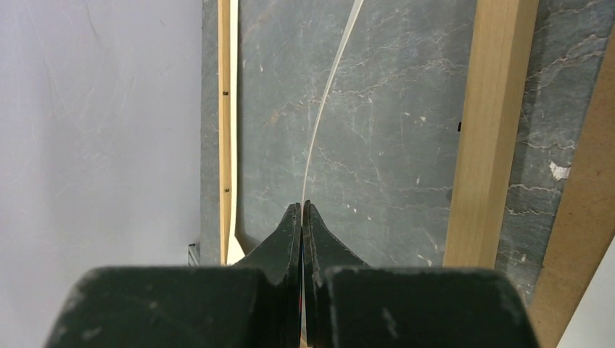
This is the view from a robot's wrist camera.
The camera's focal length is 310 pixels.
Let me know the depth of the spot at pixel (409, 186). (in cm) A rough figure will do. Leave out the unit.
17
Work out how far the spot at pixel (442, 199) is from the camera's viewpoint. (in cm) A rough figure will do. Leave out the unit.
16
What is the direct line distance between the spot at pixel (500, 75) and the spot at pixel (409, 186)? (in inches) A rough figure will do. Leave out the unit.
3
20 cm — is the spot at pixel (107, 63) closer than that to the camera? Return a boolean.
false
